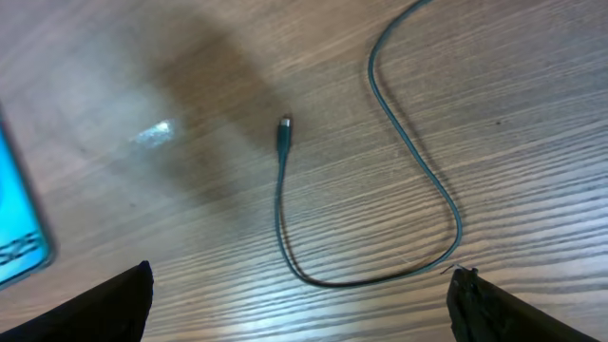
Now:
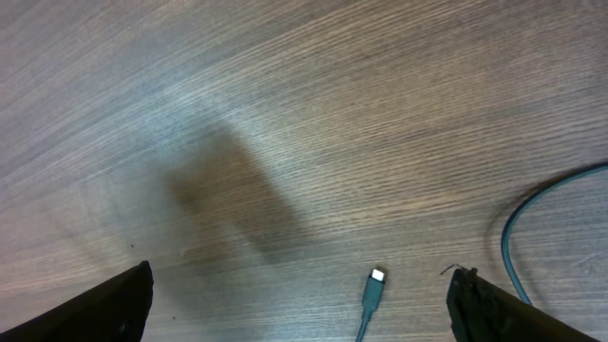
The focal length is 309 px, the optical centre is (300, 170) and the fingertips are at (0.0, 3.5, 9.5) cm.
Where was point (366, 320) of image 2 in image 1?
[282, 165]
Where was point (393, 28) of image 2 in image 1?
out of view
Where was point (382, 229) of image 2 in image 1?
[283, 84]
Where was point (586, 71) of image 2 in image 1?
out of view
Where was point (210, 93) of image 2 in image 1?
out of view
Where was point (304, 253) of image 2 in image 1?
[225, 120]
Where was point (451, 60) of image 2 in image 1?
out of view
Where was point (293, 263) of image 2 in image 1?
[218, 130]
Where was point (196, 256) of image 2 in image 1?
[140, 145]
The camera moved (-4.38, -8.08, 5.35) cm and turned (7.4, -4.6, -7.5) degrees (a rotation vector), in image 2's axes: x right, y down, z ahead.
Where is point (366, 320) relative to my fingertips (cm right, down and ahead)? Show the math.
Same point in image 1: (282, 165)
Lens distortion: small
With the camera's turn undone = (282, 165) rotated by (-7.4, 4.6, 7.5) degrees = (305, 204)
Disparity in y = 204 - 320 = -116 px
Pixels from centre = 204 - 170 = 34 px
Depth = (focal length · move down - pixels from centre · move ahead) / disparity = (309 · (-8.08) - 34 · 5.35) / (-116) = (-2496.72 - 181.9) / (-116) = -2678.62 / (-116) = 23.1 cm
Right of the camera ≈ 4.9 cm
Down from the camera ≈ 11.4 cm
Offset = (right, down, depth) - fingertips = (4.9, 11.4, 23.1) - (0.0, 3.5, 9.5) = (4.9, 7.9, 13.6) cm
If I closed now, would that point be between the fingertips? no
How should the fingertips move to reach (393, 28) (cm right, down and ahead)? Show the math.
Same point in image 1: out of view, so can't triangulate
Depth by eye ≈ 20.4 cm
Right of the camera = (x - centre x) · depth / focal length = (393 - 300) · 20.4 / 309 = 6.1 cm
Down from the camera = (y - centre y) · depth / focal length = (28 - 170) · 20.4 / 309 = -9.4 cm
Offset = (right, down, depth) - fingertips = (6.1, -9.4, 20.4) - (0.0, 3.5, 9.5) = (6.1, -12.9, 10.9) cm
If I closed now, would that point be between the fingertips? no
